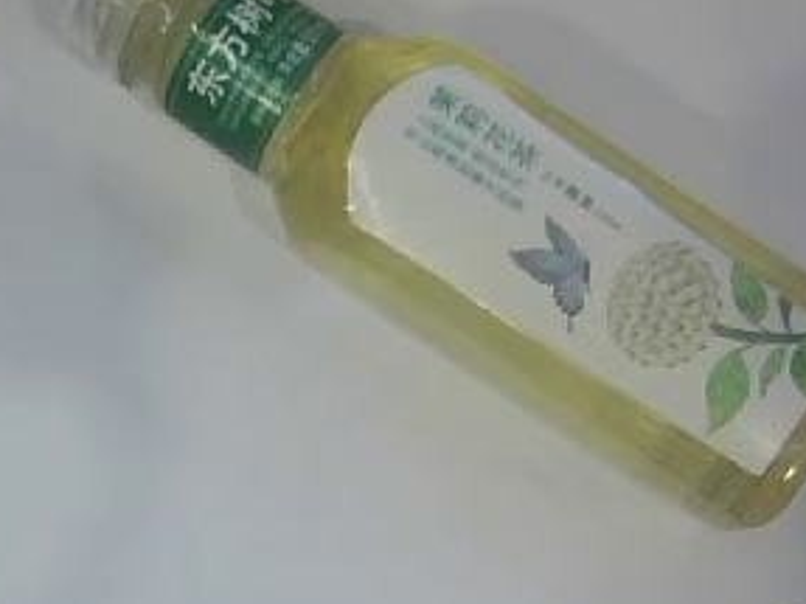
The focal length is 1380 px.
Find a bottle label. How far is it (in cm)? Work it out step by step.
Position in the image: (461, 181)
Endpoints: (368, 117), (805, 408)
Span in the image = sqrt((805 - 368)^2 + (408 - 117)^2) = 525 px
True span ≈ 11.8 cm
Depth = focal length * true span / span in the image = 1380 * 11.8 / 525 = 31.0 cm
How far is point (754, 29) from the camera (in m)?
0.383
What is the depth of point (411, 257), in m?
0.312
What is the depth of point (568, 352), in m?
0.311
